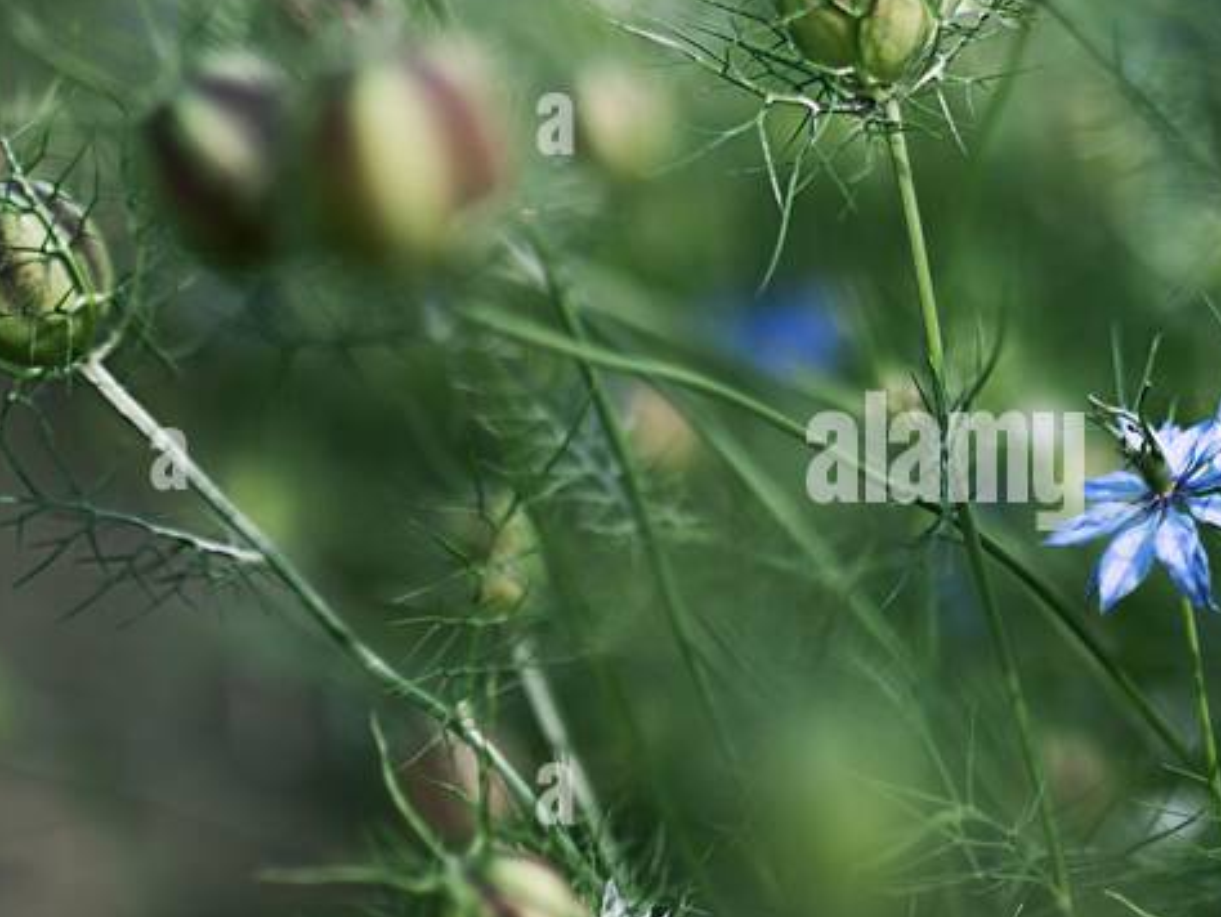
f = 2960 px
<question>In three-dimensional space, how far apart are the unripe seed pod at (408, 155) and the curved stem at (977, 547)?</question>
<answer>9.8 cm</answer>
<question>So which is further, the curved stem at (977, 547) or the unripe seed pod at (408, 155)?</question>
<answer>the curved stem</answer>
<question>I'd like the distance from the camera to point (202, 135).</question>
<answer>28.5 cm</answer>
<question>Can you tell me whether point (1147, 905) or point (37, 320) is closer to the camera?</question>
<answer>point (37, 320)</answer>
<question>Tell me how far into the scene point (802, 786) sits, measured from the camera.</question>
<answer>39.0 cm</answer>
<question>Determine the distance from point (1147, 905) to point (202, 135).</question>
<answer>17.1 cm</answer>
<question>Give the 3D distance separating point (37, 320) and point (802, 786).</question>
<answer>11.7 cm</answer>
